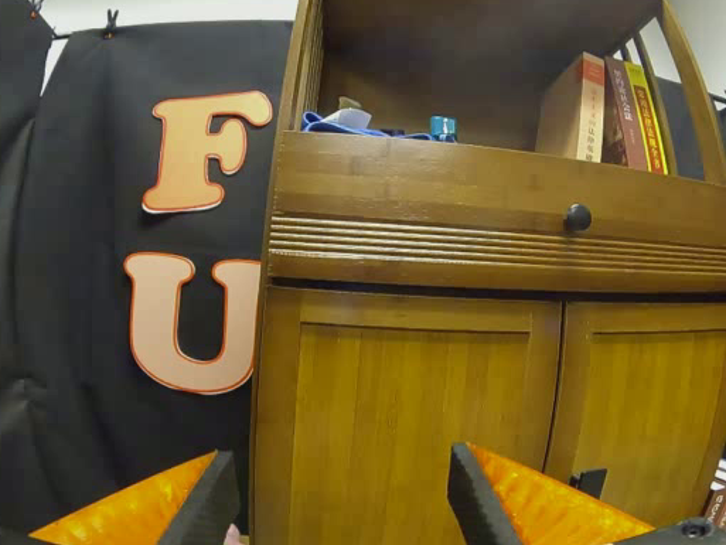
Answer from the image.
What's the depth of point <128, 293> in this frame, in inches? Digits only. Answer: 34.1
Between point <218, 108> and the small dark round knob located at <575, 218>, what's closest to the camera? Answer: small dark round knob located at <575, 218>
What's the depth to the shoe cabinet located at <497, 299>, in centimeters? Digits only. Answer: 40.1
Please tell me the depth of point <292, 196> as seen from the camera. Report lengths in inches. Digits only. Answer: 15.5
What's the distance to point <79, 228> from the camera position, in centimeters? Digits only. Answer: 86.0
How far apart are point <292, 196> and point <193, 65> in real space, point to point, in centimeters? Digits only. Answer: 83.2
